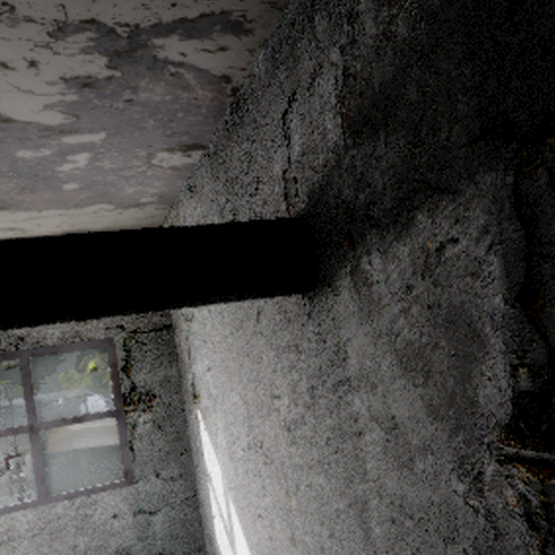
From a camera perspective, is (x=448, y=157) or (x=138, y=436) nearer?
(x=448, y=157)

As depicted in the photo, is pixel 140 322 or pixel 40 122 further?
pixel 140 322

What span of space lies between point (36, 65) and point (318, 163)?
7.77 feet

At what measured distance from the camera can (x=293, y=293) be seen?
186 inches

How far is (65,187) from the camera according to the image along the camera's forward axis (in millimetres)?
8262

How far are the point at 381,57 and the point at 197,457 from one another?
27.6ft

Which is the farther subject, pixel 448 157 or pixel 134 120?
pixel 134 120

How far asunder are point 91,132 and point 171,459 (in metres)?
6.24

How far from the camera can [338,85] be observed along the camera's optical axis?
4.00 m

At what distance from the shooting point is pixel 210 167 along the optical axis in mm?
7330

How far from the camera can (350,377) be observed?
4.28 m

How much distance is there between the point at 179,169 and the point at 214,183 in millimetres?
1101

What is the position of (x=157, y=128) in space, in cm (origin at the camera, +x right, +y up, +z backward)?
(-120, 152, -668)

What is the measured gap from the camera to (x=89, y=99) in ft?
19.0

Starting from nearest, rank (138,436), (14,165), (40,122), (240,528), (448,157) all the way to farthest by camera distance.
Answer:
(448,157) < (40,122) < (14,165) < (240,528) < (138,436)

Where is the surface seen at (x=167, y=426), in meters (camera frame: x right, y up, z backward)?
(-1.86, -2.58, -10.86)

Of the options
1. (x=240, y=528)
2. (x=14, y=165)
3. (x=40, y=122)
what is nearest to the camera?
(x=40, y=122)

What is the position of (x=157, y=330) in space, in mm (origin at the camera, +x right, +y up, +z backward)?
(-2038, -936, -11071)

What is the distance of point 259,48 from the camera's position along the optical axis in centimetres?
522

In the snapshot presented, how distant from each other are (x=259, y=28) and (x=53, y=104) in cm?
207

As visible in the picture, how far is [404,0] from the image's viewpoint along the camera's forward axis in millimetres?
3182

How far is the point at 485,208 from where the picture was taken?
2.73m

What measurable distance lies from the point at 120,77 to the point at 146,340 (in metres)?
6.26
